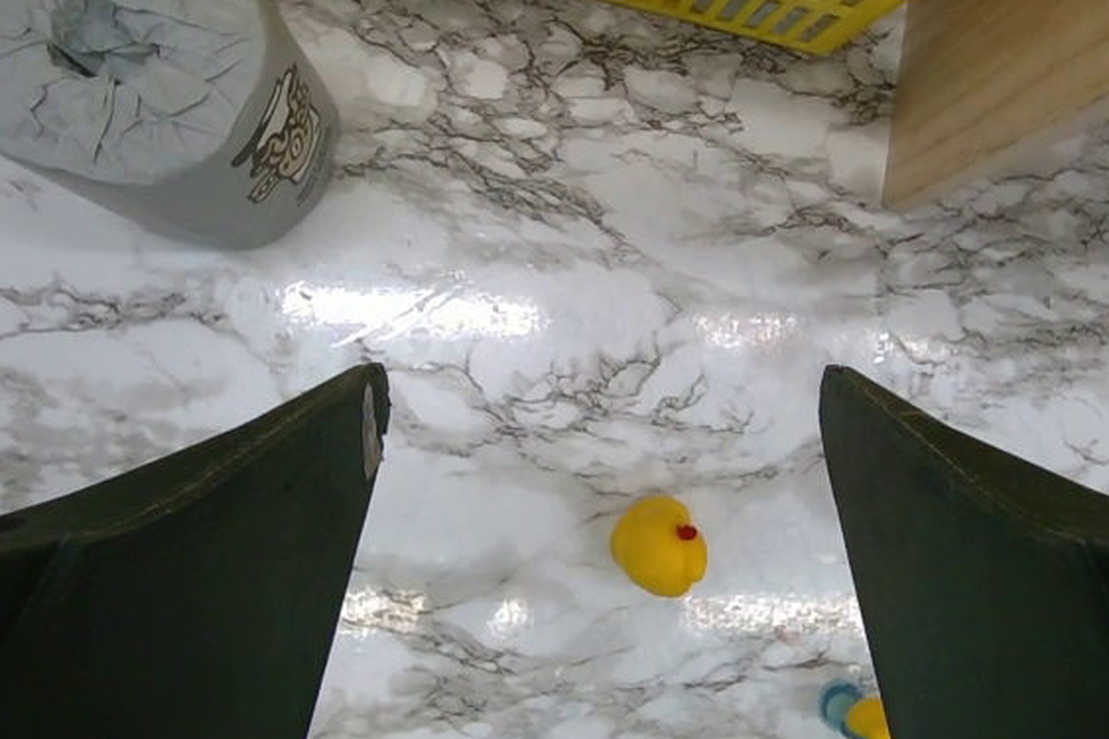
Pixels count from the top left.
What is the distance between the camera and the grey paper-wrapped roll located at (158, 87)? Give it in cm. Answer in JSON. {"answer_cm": 26.3}
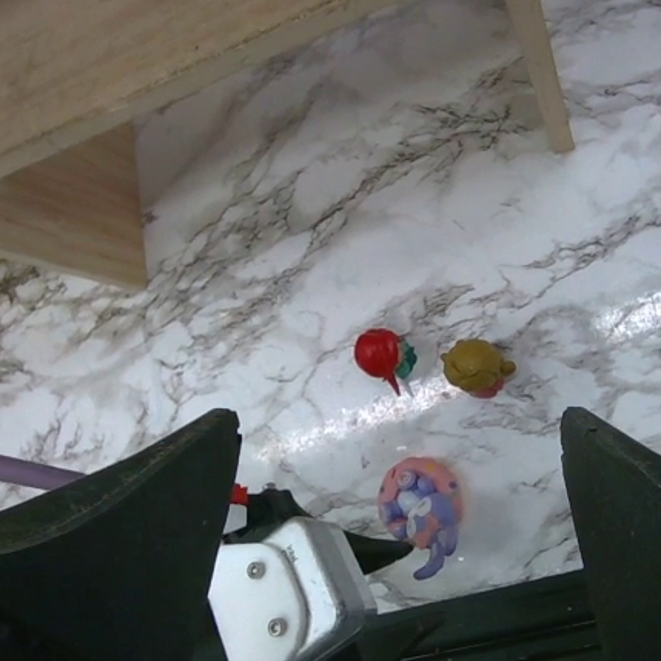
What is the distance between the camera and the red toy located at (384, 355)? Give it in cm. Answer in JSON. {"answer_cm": 40.9}
